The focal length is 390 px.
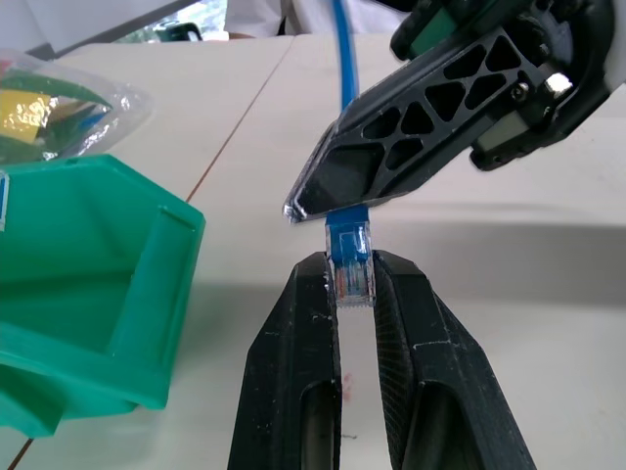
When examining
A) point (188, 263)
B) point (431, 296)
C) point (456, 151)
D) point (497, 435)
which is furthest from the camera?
point (188, 263)

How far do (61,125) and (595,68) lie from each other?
0.355 metres

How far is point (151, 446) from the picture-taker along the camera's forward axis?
6.33 inches

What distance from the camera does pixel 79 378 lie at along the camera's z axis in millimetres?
135

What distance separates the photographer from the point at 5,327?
0.124 meters

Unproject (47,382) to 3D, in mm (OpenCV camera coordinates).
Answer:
(-101, 55, 144)

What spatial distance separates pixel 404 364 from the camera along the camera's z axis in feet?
0.208

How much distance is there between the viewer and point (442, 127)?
0.097m

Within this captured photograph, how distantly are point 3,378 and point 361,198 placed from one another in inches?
5.57

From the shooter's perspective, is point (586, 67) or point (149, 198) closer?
point (586, 67)

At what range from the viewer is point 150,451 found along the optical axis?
6.27 inches

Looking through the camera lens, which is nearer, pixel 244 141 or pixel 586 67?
pixel 586 67

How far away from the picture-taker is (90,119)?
338 mm

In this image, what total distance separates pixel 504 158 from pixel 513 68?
0.118ft

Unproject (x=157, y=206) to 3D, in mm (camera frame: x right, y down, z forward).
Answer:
(-86, -17, 212)

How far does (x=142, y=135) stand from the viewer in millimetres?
380

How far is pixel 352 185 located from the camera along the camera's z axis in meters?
0.098

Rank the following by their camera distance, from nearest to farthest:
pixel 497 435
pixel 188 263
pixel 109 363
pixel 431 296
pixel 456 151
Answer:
pixel 497 435
pixel 431 296
pixel 456 151
pixel 109 363
pixel 188 263

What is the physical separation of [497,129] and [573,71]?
0.025 metres

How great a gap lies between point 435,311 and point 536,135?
0.269 feet

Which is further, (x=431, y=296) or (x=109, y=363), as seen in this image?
(x=109, y=363)

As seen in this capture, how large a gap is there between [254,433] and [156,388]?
0.121m

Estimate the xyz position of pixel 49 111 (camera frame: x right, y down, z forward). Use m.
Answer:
(-0.213, -0.101, 0.307)
